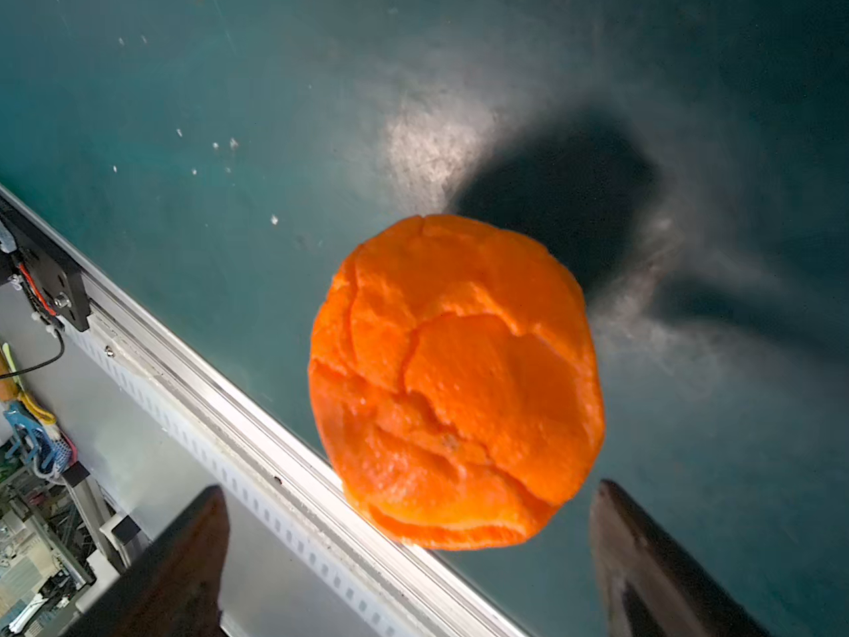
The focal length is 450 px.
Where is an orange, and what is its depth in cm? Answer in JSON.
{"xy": [453, 362], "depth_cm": 8.2}
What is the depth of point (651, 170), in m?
0.10
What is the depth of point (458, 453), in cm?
8.2
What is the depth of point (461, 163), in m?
0.13
